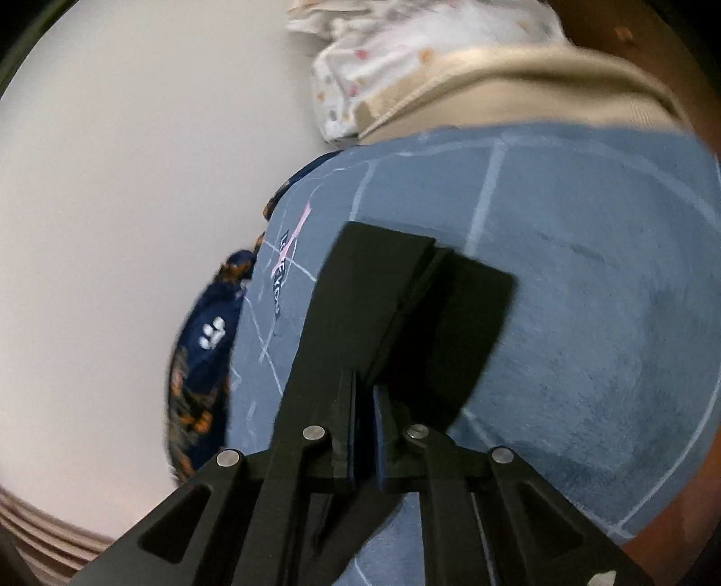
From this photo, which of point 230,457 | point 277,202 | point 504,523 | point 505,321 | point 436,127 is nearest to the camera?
point 504,523

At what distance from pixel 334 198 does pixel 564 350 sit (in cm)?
24.2

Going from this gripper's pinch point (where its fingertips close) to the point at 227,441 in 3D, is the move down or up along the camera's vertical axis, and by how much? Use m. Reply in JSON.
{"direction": "down", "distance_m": 0.266}

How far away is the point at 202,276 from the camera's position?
594 millimetres

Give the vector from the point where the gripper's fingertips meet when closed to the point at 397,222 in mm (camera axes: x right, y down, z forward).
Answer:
(22, -87, 33)

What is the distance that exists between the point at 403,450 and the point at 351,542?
11.0cm

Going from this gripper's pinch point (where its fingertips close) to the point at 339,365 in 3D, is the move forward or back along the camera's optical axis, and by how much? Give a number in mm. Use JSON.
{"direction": "forward", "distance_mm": 22}

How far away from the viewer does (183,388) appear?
1.648 ft

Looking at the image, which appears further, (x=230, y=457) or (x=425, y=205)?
(x=425, y=205)

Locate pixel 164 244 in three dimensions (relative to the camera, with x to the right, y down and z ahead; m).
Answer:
(-0.463, -0.147, 0.532)

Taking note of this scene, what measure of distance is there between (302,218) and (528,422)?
0.324 metres

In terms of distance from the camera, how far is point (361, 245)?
16.9cm

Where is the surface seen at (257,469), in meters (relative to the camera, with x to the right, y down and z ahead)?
(-0.030, 0.047, 0.067)

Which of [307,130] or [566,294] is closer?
[566,294]

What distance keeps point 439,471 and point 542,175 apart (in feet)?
0.368

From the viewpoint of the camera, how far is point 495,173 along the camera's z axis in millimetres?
106

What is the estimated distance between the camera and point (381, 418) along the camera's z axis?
8.7cm

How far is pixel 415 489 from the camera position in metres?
0.065

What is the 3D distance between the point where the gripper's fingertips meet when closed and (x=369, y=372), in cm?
1.0

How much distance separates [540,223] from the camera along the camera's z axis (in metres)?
0.085

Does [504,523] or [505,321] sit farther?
[505,321]

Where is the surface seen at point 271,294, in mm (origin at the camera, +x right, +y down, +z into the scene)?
(-125, -17, 382)

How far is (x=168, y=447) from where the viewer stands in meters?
0.630

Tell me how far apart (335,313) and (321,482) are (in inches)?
4.47

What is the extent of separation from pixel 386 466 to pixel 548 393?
56 mm

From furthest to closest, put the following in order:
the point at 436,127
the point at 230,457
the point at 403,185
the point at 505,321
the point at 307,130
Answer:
the point at 307,130 > the point at 436,127 > the point at 403,185 > the point at 505,321 > the point at 230,457

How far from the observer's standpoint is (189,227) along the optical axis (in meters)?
0.551
